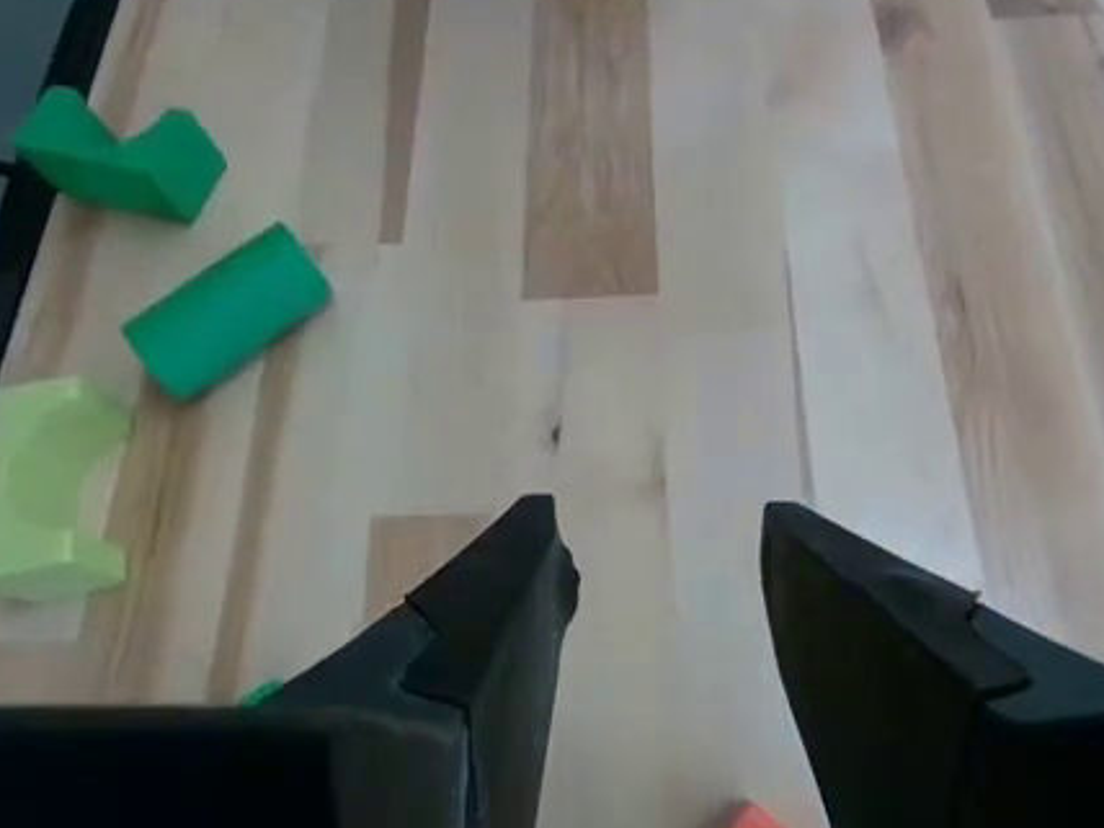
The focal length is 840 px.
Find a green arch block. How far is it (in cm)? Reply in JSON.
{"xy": [60, 424], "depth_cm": 25.2}
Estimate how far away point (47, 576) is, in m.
0.23
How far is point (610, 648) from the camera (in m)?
0.23
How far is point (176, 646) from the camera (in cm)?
24.5
